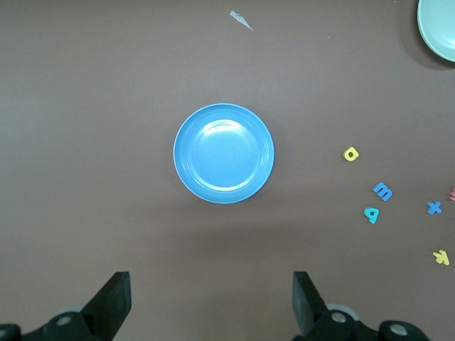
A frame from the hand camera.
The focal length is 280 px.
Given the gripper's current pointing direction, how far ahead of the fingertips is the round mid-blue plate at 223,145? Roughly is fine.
It's 402 mm.

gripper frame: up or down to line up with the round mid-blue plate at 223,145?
It's up.

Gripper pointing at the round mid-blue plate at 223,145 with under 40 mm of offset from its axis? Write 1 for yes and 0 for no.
0

